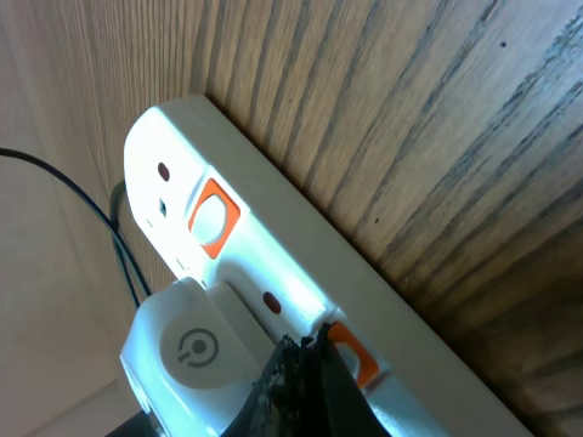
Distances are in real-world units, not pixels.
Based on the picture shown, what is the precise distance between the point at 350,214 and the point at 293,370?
0.048 m

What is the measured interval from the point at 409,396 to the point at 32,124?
0.442m

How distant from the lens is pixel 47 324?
70.4 cm

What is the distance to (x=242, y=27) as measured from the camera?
11.0 centimetres

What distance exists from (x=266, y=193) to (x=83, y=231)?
412 mm

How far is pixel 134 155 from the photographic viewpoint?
141 millimetres

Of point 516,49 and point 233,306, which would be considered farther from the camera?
point 233,306

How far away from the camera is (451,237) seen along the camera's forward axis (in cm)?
8.6

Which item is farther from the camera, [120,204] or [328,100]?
[120,204]

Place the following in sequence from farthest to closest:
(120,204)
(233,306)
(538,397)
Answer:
1. (120,204)
2. (233,306)
3. (538,397)

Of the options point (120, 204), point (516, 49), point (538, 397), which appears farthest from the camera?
point (120, 204)

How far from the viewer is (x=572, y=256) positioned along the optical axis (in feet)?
0.222

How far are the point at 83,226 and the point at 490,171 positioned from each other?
1.506 feet

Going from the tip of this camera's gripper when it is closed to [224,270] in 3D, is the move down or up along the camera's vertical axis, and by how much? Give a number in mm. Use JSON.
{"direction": "up", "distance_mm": 19}

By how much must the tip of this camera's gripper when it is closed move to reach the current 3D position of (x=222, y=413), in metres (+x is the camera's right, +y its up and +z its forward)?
(-0.021, -0.011, -0.002)

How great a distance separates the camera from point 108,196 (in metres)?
0.303

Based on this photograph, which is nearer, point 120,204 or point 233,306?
point 233,306

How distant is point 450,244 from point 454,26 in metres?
0.045

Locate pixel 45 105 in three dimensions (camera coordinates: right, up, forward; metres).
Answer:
(-0.203, 0.094, 0.335)

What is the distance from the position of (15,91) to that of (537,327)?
44.0 cm

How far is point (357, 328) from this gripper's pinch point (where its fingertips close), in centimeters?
1.3

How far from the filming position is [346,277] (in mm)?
104

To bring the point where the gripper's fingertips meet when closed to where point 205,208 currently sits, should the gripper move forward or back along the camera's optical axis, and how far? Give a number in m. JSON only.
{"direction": "forward", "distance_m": 0.027}

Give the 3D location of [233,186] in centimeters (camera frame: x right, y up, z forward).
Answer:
(-1.6, 0.9, 11.5)

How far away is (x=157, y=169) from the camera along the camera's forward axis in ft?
0.435

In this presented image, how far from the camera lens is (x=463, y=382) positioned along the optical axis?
0.307ft

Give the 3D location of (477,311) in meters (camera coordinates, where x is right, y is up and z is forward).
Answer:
(0.043, -0.022, 0.089)
